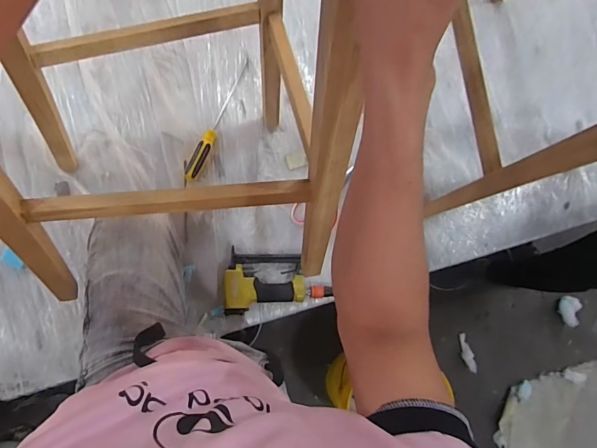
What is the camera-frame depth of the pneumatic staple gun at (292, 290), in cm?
85.2
